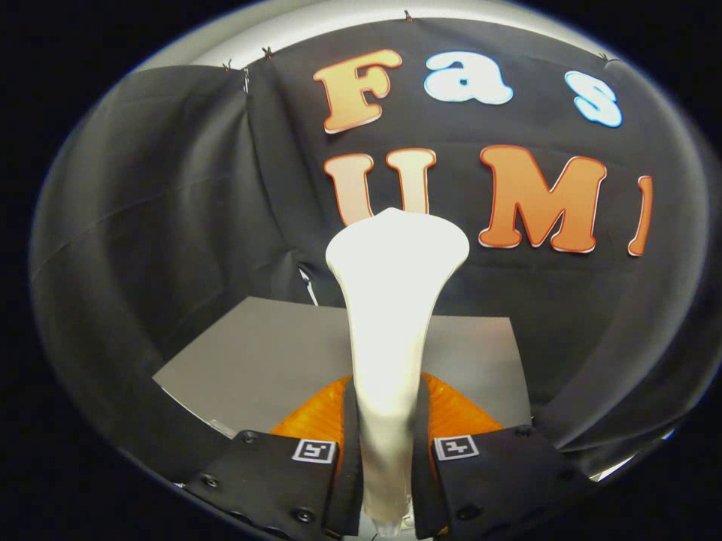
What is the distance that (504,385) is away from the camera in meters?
0.21

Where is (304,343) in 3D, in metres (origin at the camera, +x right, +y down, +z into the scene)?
(-0.085, 0.124, 0.346)

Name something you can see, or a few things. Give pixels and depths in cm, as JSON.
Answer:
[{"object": "white garment steamer", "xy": [391, 315], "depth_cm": 12.3}, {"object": "grey tabletop", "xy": [259, 361], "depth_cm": 31.6}, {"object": "orange garment", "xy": [456, 414], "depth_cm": 8.5}]

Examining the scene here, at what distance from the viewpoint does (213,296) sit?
0.68m

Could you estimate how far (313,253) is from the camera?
92.0 cm

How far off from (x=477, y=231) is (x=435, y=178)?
0.20 meters

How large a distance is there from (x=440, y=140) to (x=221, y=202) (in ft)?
2.27

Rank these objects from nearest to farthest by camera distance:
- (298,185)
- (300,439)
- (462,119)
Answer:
(300,439) < (462,119) < (298,185)

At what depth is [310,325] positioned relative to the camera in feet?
1.28

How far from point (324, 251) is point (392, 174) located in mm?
409

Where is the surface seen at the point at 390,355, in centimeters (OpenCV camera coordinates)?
(1.4, 4.8, 11.5)

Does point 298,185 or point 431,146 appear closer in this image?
point 431,146

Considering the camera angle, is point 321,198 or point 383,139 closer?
point 383,139

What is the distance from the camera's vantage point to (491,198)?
552 mm

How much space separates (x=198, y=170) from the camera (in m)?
0.58

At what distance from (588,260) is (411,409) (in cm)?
68.4

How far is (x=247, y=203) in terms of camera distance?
0.78 metres

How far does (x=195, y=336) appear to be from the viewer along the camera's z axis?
61.3cm
